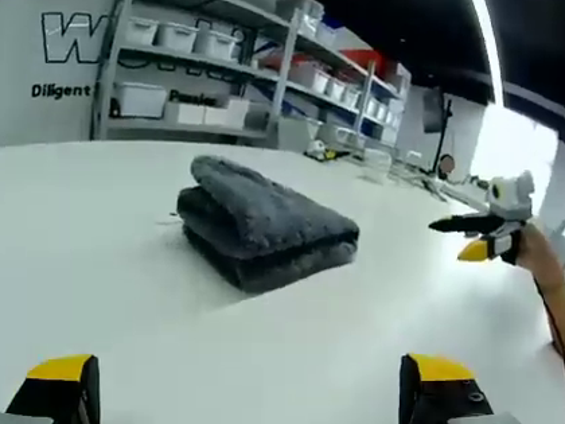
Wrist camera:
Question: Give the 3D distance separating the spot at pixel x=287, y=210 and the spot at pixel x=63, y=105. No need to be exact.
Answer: The distance is about 2.46 meters.

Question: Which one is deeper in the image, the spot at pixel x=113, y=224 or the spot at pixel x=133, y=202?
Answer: The spot at pixel x=133, y=202 is further away.

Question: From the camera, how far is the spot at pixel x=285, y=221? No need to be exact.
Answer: The spot at pixel x=285, y=221 sits about 0.27 meters away.

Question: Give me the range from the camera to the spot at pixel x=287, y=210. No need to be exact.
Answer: 0.29 meters, roughly.

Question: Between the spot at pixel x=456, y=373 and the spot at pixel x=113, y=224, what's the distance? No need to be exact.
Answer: I get 0.35 meters.

